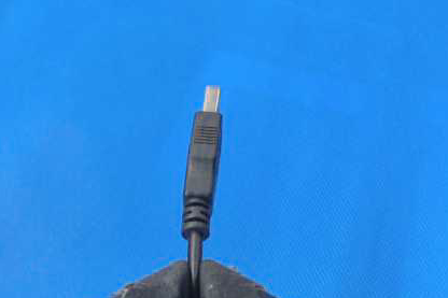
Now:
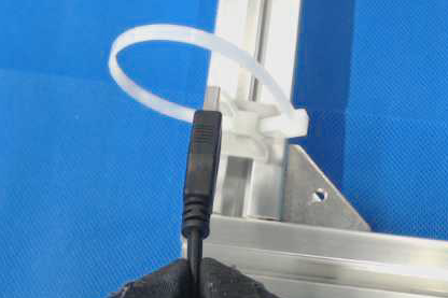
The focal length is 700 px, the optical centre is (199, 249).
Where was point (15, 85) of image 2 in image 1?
out of view
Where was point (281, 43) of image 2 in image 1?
out of view
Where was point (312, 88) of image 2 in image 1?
out of view
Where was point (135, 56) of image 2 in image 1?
out of view
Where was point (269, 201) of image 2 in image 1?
out of view
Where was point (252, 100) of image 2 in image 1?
out of view
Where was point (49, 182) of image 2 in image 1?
out of view
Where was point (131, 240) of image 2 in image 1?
out of view
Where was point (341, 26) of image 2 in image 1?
out of view
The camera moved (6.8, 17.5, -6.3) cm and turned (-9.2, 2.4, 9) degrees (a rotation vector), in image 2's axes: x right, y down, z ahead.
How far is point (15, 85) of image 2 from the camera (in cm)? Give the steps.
Match in image 1: out of view, so can't triangulate
Depth ≈ 26.9 cm
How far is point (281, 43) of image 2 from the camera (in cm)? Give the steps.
Match in image 1: out of view, so can't triangulate
Depth ≈ 24.2 cm
